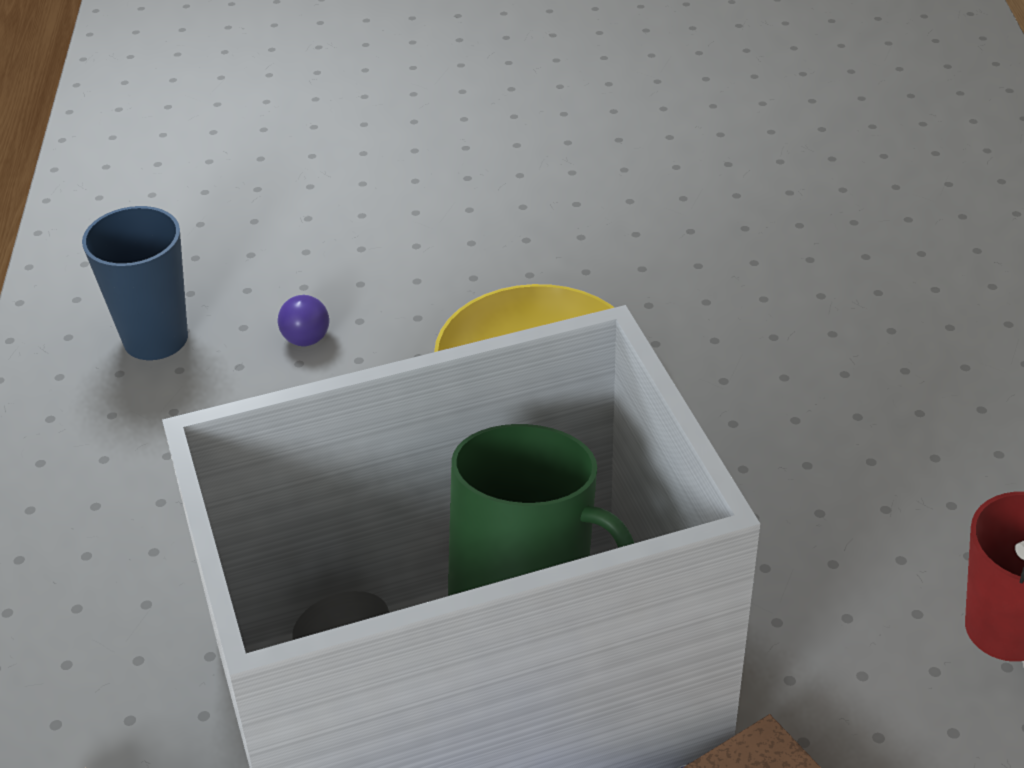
In this image, the depth of the cup at pixel (144,284) is roughly one hundred twenty-seven centimetres.
Weighing the mug at pixel (518,528) against the ball at pixel (303,320) for camera distance, the nearer is the mug.
Comparing point (163,430) and point (729,45), the more distant object is point (729,45).
